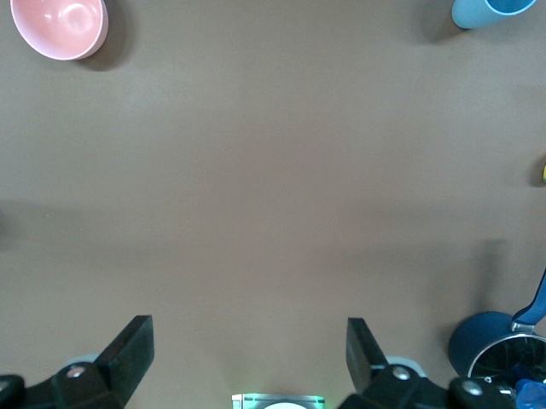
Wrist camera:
[INFO] distance camera to the point at (x=291, y=228): 0.61 metres
[INFO] depth of the point at (x=19, y=245): 0.63 metres
[INFO] depth to the point at (x=457, y=191): 0.58 metres
[INFO] the point at (x=355, y=211) z distance from camera: 0.60 metres
[INFO] camera depth of the point at (x=269, y=256): 0.62 metres
